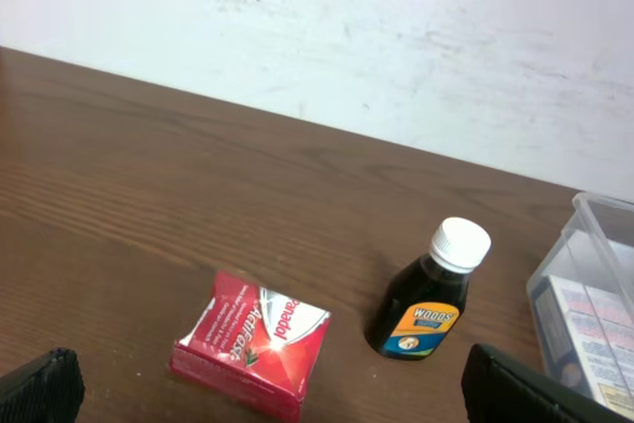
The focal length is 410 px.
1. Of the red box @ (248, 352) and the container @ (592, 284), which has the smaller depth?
The red box
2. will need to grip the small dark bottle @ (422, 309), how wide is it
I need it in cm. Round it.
5 centimetres
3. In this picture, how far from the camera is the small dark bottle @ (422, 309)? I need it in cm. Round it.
26 centimetres
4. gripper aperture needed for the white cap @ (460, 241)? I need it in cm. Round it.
3 centimetres
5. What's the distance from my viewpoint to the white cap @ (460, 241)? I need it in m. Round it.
0.23 metres
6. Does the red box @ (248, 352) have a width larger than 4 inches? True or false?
False
